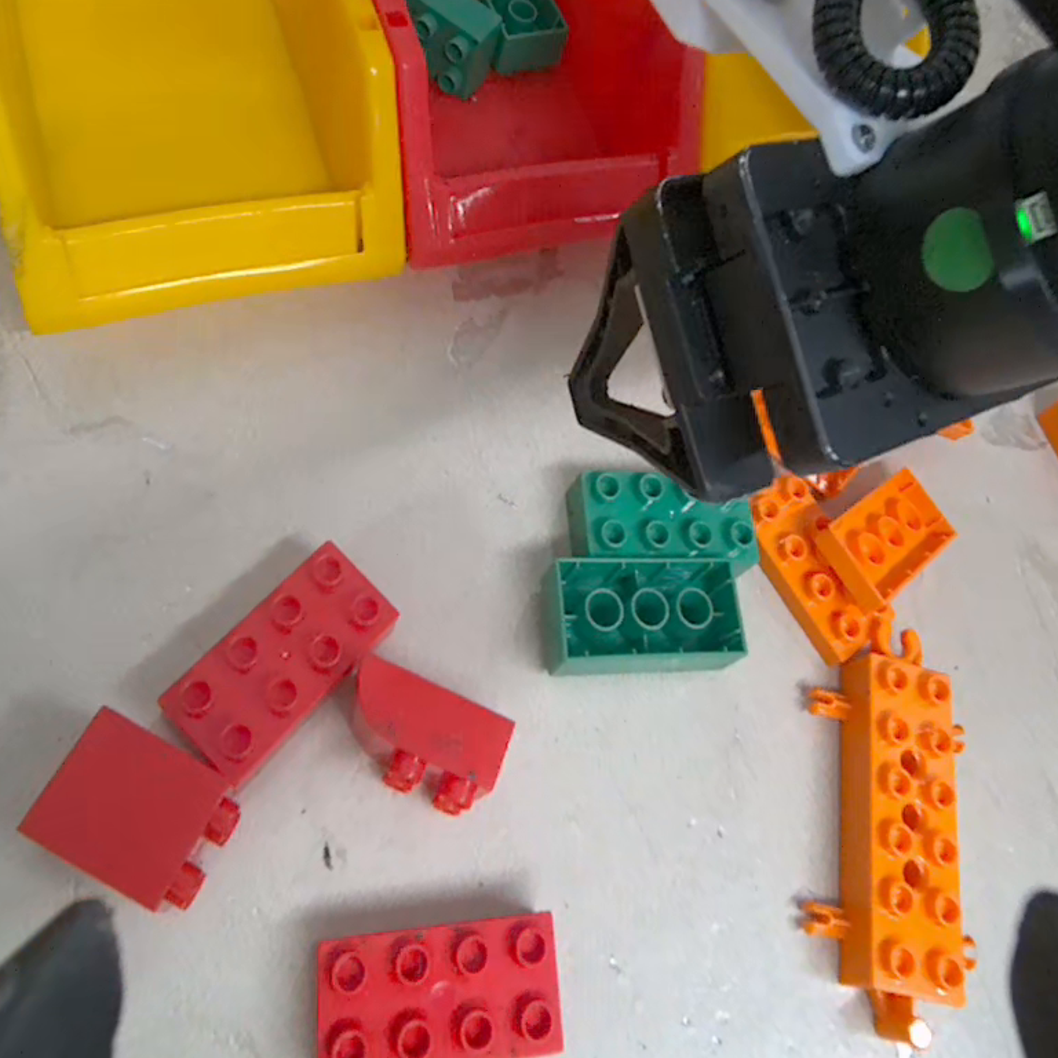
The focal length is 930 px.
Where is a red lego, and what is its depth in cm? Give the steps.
Position in the image: (438, 1000)
Edge pixels: (318, 1018), (559, 987)
Size in the image = √((559 - 318)² + (1018 - 987)²) = 243 px
True size ≈ 6.3 cm
Depth = focal length × true size / size in the image = 930 × 6.3 / 243 = 24.1 cm
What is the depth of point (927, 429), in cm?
20.4
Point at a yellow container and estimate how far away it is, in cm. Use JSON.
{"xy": [152, 36], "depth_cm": 37.1}
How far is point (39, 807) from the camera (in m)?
0.23
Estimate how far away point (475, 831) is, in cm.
28.1
